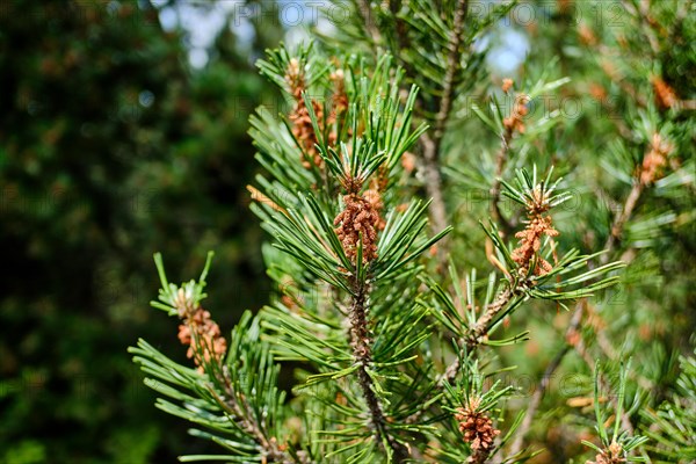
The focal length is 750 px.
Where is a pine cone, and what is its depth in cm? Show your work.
Position in the image: (477, 428)
Endpoints: (462, 407), (490, 448)
Apparent size = sqrt((490 - 462)^2 + (448 - 407)^2) = 50 px
Real size ≈ 2.9 cm
Distance = focal length * real size / apparent size = 750 * 2.9 / 50 = 43.5 cm
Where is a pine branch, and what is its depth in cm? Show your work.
Position in the image: (575, 317)
Endpoints: (513, 454), (640, 182)
Apparent size = sqrt((640 - 513)^2 + (454 - 182)^2) = 300 px
Real size ≈ 24.2 cm
Distance = focal length * real size / apparent size = 750 * 24.2 / 300 = 60.5 cm
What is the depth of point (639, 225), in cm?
60.0
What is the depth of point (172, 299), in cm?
50.0
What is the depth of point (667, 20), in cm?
65.7
